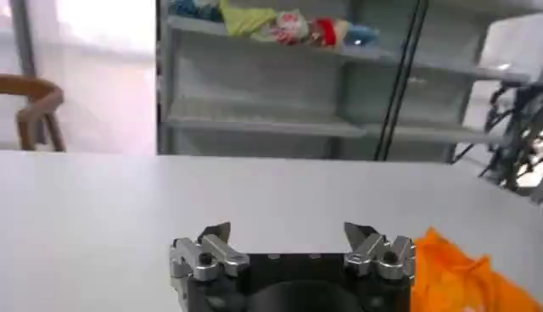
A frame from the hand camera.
dist the spot at 112,92 to the spot at 23,84?
[A] 60.6 centimeters [B] 98.3 centimeters [C] 37.4 centimeters
=> [C] 37.4 centimeters
Which one is farther, camera-wise: the spot at 69,275 or the spot at 112,92?
[A] the spot at 112,92 [B] the spot at 69,275
=> [A] the spot at 112,92
Depth difference? the spot at 327,89 vs. the spot at 417,58.
[A] 41.3 centimeters [B] 24.2 centimeters
=> [A] 41.3 centimeters
What distance is there between the spot at 417,58 and the spot at 323,234?
[A] 53.7 centimeters [B] 111.4 centimeters
=> [B] 111.4 centimeters
Compute the norm of the vector from the spot at 327,89 to the spot at 121,196.
[A] 138.7 centimeters [B] 195.4 centimeters
=> [A] 138.7 centimeters
